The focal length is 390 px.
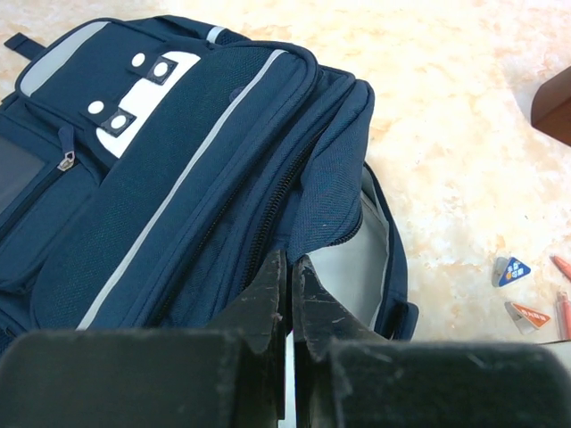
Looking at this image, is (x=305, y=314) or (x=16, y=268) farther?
(x=16, y=268)

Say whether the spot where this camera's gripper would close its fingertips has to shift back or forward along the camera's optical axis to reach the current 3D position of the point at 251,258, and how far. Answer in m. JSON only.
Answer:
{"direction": "forward", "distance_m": 0.061}

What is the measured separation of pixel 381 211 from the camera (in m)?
0.335

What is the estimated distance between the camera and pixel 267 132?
0.225 m

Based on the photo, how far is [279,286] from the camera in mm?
106

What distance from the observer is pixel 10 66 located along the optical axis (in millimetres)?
463

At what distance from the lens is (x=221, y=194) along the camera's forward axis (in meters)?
0.220

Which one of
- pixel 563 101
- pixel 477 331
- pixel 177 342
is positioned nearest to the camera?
pixel 177 342

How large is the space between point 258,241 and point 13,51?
1.525 ft

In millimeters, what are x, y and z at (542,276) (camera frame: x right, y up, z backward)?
(314, -77, -463)

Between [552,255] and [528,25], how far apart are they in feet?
1.317

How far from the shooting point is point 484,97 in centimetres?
55.5

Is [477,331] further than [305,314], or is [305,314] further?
[477,331]

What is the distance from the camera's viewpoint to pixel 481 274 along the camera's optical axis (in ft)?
1.484

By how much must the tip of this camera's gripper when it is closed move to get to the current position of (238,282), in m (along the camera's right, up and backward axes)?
(-0.027, -0.017, -0.059)

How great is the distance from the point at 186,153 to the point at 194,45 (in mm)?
158

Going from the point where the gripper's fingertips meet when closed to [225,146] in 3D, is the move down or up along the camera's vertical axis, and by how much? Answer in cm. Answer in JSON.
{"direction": "up", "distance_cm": 6.0}

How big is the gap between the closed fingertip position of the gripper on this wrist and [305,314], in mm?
63

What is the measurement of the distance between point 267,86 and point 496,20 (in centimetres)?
57.3

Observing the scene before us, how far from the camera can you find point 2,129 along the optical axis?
353 millimetres

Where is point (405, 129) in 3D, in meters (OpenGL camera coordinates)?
(0.160, 0.113, -0.513)

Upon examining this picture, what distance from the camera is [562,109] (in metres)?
0.509

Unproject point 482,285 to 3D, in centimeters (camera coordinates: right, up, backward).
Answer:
(23.0, -8.4, -44.7)

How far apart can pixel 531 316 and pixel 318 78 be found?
381 mm

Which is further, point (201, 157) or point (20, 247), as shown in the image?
point (20, 247)

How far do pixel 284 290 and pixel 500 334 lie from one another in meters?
0.419

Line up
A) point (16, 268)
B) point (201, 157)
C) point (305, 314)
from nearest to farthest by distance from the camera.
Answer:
1. point (305, 314)
2. point (201, 157)
3. point (16, 268)
